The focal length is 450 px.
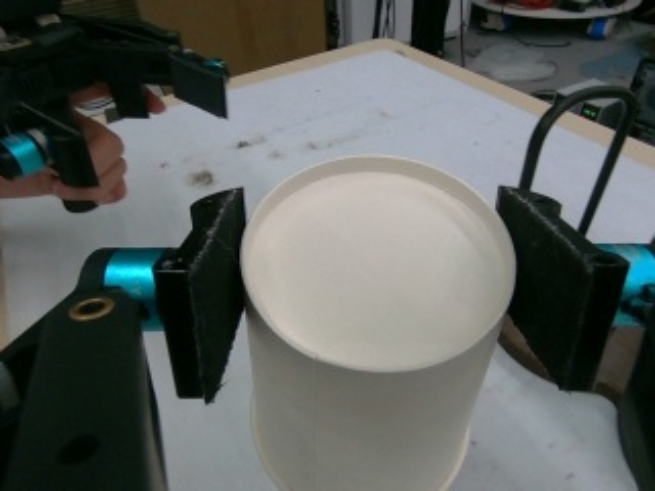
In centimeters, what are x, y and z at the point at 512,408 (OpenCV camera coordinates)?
(9.7, 8.5, 23.1)

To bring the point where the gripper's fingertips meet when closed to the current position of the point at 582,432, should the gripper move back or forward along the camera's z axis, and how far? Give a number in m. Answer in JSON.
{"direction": "forward", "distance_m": 0.107}

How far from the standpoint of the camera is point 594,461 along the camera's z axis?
0.684 ft

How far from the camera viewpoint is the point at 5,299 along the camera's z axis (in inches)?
12.38

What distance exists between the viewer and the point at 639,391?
7.0cm

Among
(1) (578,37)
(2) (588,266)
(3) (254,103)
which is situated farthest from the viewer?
(1) (578,37)

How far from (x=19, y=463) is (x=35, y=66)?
224 millimetres

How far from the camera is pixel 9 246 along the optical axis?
357 mm

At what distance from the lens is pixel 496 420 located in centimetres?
22.7

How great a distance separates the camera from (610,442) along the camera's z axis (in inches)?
8.43

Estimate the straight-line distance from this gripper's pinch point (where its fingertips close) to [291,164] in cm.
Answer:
32.2

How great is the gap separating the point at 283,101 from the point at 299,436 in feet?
1.575

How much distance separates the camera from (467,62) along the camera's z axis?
228.6 cm

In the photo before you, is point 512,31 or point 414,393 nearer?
point 414,393

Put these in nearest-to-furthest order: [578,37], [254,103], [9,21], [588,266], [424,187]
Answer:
[588,266], [424,187], [9,21], [254,103], [578,37]

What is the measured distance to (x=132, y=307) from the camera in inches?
2.71

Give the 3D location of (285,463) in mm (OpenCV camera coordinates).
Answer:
(-10, 54, 109)

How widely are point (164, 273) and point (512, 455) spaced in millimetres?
206

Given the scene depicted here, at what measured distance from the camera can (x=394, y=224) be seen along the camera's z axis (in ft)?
0.309

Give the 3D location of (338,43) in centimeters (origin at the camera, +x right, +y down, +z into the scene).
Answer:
(5.1, -90.4, 198.6)

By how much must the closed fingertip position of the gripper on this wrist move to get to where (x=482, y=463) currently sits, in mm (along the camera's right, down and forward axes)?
(63, 98, 99)

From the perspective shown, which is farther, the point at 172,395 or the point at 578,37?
the point at 578,37

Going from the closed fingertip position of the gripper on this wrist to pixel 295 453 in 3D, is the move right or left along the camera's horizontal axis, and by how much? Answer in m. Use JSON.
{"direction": "left", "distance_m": 0.018}

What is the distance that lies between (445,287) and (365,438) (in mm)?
34

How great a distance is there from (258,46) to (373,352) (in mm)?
1966

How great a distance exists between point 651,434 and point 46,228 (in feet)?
1.375
